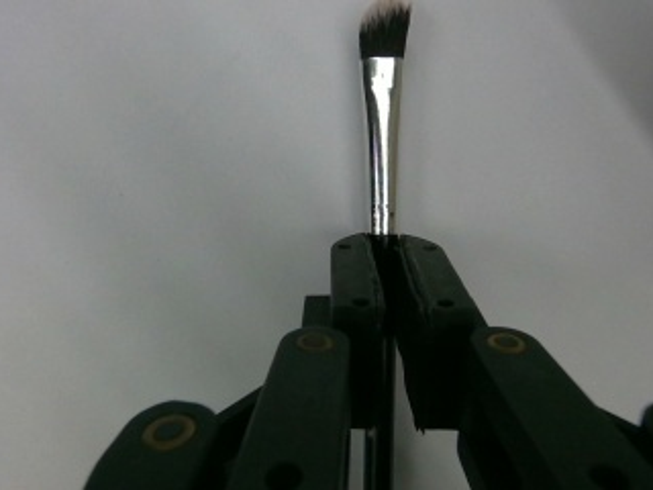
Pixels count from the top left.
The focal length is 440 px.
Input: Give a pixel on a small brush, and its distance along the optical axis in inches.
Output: 382,123, 4 inches
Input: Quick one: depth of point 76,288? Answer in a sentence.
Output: It's roughly 4 inches from the lens.
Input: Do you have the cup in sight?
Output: Nope
